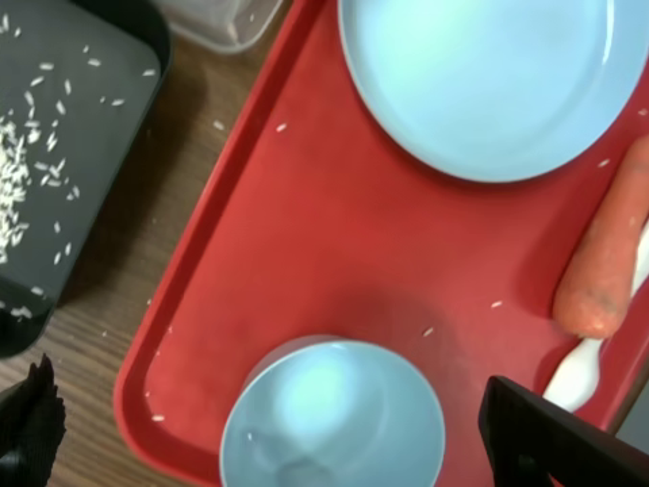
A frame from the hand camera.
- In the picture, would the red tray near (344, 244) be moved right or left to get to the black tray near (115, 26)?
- Left.
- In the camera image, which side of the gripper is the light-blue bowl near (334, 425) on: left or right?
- Right.
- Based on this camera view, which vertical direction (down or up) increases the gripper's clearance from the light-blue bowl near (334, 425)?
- Up.
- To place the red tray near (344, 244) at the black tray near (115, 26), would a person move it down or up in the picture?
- Up.
